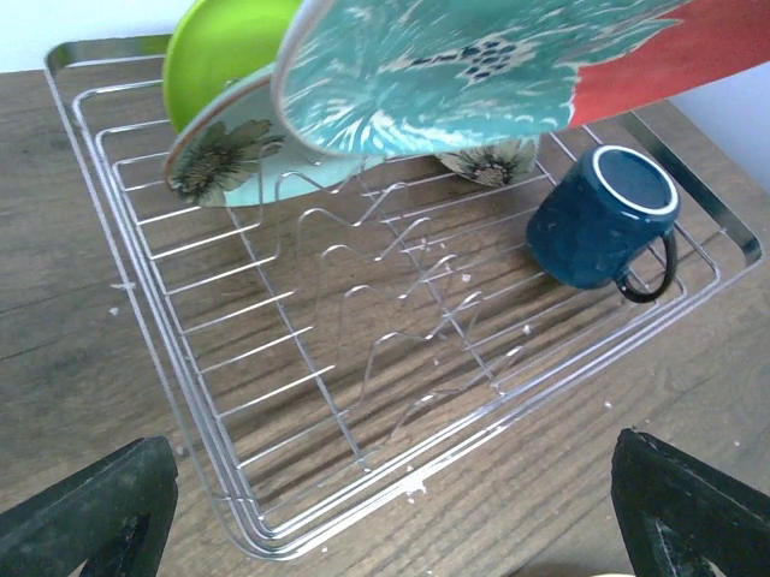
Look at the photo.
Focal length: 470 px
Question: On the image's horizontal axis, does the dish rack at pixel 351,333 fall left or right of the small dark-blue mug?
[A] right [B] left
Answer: [B] left

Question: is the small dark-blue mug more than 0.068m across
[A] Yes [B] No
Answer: [A] Yes

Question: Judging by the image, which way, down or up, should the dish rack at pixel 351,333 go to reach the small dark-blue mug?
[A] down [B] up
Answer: [B] up

